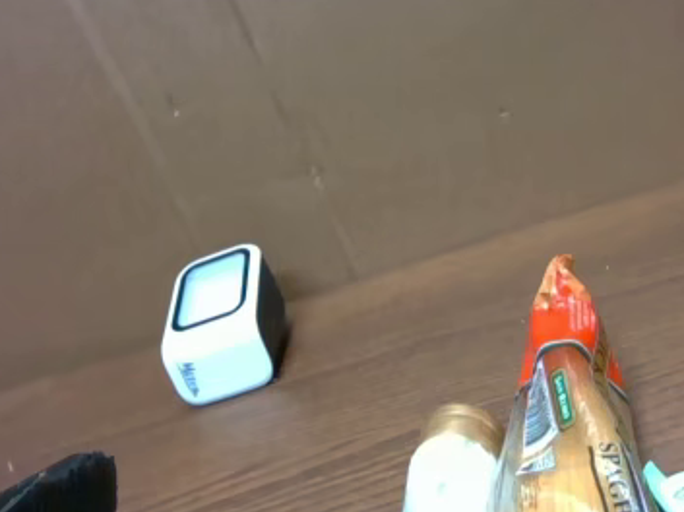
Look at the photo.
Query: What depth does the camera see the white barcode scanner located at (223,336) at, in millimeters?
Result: 523 mm.
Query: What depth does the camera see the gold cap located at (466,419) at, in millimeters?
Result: 337 mm.
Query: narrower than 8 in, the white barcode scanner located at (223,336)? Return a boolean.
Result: True
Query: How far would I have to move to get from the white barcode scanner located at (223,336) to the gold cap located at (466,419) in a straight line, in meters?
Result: 0.264 m.
